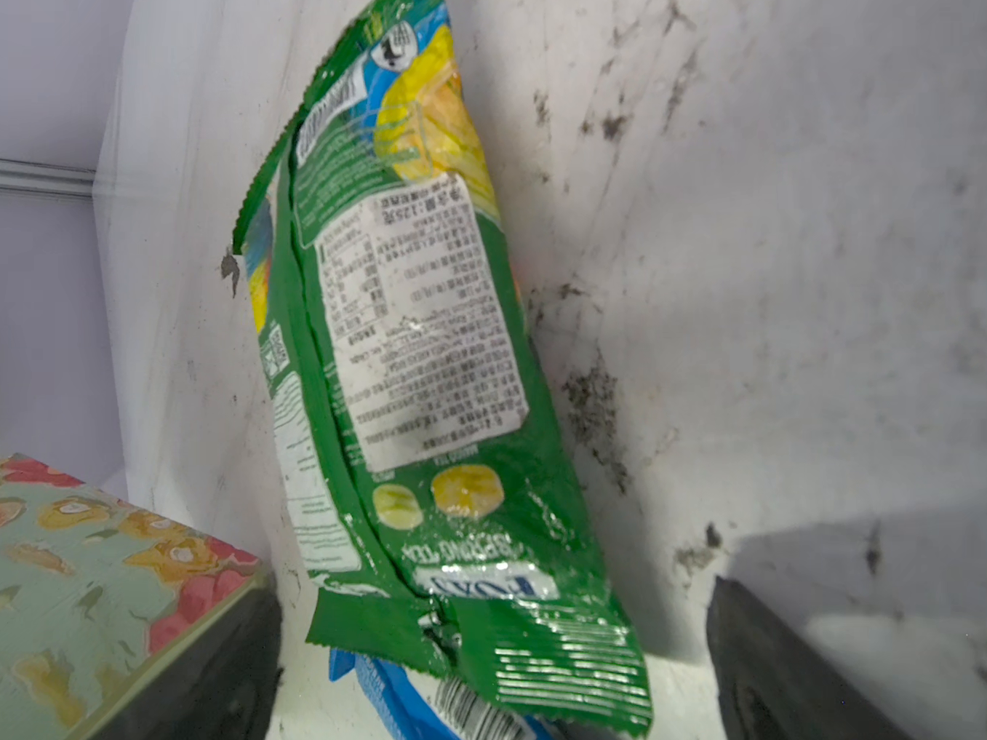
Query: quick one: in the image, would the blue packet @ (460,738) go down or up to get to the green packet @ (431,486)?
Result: up
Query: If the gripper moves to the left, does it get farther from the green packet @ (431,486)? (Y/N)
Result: N
